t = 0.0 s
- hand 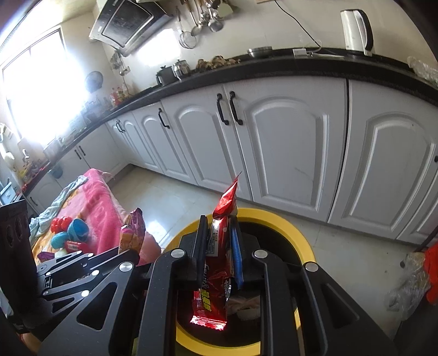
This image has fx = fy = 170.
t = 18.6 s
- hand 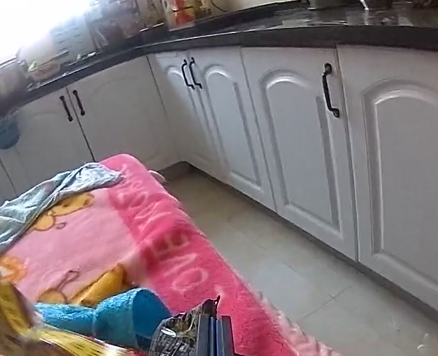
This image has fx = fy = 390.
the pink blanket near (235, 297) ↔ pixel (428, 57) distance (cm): 53
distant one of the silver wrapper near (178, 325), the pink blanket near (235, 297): pink blanket
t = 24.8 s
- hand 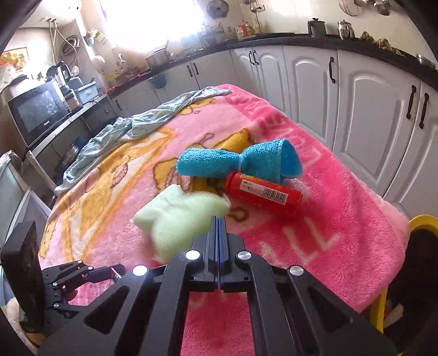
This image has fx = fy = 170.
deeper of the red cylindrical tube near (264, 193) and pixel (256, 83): pixel (256, 83)
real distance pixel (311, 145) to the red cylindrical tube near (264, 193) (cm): 14
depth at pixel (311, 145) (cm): 25
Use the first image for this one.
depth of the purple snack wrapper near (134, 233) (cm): 15
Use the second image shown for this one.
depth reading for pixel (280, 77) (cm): 102
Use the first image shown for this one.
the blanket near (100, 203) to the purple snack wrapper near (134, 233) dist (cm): 38
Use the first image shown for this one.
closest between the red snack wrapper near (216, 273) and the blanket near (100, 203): red snack wrapper
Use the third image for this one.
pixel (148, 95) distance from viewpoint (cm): 137
